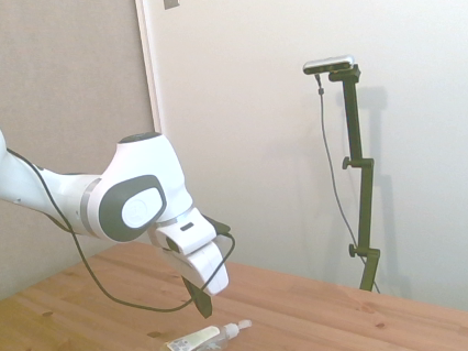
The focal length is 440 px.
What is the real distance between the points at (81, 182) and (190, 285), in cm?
26.2
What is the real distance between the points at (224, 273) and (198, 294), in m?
0.106
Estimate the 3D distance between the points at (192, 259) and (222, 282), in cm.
6.1
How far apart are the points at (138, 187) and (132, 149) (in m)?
0.063
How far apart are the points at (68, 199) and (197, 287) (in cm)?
26.1
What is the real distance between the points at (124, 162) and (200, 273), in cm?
19.6
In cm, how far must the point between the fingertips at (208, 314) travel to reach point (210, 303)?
3.0
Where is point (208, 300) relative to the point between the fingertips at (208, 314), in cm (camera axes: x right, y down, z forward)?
-0.1, -2.9, -2.2
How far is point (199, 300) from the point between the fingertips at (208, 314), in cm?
4.9
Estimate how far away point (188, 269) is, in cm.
69.6
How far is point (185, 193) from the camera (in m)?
0.678
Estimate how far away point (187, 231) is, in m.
0.655
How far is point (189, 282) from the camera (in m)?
0.750
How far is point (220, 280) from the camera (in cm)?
65.6
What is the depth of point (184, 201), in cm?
67.3
